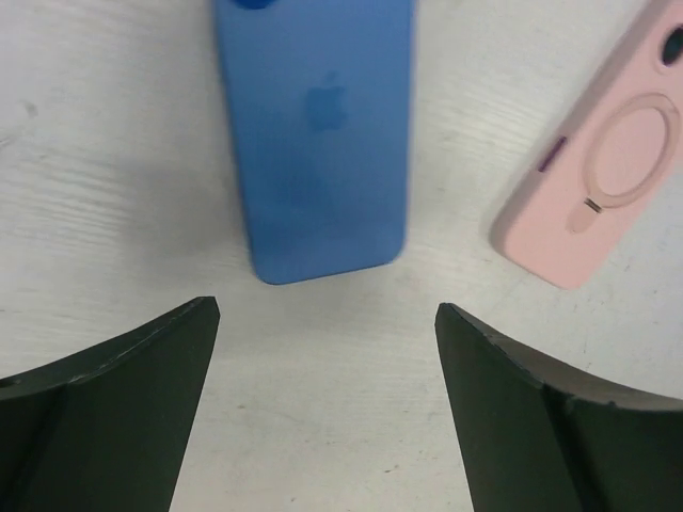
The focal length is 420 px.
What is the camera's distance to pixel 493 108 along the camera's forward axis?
0.19 metres

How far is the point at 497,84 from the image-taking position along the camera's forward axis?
18.1cm

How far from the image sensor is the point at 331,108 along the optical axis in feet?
0.52

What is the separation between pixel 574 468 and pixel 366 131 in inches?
5.27

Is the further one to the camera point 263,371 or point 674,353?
point 674,353

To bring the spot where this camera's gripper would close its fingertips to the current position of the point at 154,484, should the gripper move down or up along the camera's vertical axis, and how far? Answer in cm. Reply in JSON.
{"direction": "down", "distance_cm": 3.8}

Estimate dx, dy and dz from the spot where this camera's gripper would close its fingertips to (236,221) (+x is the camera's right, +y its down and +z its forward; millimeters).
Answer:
(-37, -33, 23)

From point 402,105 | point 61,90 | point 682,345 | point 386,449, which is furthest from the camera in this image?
point 682,345

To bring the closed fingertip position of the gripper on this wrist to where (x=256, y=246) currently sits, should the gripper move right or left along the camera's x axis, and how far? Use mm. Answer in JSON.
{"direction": "left", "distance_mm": 29}

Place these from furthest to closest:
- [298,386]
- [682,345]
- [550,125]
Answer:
[682,345] → [298,386] → [550,125]

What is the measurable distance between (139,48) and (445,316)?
0.13m

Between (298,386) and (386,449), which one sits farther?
(386,449)

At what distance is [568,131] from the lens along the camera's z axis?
0.20 meters

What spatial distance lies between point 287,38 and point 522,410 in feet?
0.44

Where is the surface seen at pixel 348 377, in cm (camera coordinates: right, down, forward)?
(0.5, 6.4, 23.2)

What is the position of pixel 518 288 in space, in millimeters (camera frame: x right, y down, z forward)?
(104, 16, 243)

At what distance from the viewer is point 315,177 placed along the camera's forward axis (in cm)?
16.7

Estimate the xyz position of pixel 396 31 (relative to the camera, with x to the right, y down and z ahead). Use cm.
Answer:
(2.1, -8.5, 15.4)

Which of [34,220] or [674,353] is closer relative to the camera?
[34,220]

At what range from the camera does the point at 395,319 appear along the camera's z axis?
0.735 feet

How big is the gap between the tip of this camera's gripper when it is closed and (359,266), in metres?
0.05

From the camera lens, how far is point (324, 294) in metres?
0.20

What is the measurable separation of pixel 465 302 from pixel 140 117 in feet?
0.60

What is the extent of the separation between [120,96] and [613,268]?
28.2 centimetres

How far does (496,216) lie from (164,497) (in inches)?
7.26

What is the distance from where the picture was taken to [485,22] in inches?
6.60

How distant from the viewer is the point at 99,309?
172 millimetres
